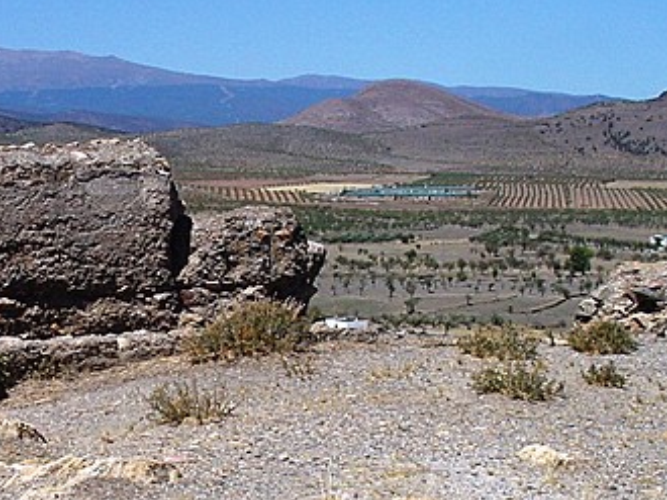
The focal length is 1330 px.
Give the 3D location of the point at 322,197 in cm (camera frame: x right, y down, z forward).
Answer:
(-58, -246, 6406)

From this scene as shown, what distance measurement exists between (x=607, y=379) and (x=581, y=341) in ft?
5.55

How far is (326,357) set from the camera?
1037 centimetres

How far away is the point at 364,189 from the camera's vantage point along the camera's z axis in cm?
7115

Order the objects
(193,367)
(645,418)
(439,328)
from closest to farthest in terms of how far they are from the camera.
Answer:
(645,418), (193,367), (439,328)

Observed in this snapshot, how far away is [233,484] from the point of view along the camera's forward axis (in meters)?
6.82

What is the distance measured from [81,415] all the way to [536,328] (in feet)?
18.6

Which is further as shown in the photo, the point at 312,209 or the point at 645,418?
the point at 312,209

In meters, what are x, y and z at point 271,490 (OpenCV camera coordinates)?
(-0.31, 1.22, 6.73)

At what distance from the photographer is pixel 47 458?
23.5 feet

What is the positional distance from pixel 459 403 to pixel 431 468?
1.52m

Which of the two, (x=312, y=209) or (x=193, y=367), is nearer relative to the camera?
(x=193, y=367)

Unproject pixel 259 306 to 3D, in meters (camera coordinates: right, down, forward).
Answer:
(-0.59, 0.45, 10.68)

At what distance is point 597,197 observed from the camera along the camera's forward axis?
6835cm

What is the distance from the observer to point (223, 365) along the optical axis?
1011cm

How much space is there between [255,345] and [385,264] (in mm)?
24983

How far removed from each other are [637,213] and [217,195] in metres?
18.6

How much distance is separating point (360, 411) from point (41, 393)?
2.94 meters

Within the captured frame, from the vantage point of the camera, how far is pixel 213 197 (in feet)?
167

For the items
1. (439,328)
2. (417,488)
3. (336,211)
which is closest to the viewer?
(417,488)

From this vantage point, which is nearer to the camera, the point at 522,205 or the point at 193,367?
the point at 193,367

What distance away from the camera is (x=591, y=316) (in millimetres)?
13633

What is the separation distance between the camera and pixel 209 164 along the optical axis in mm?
80282
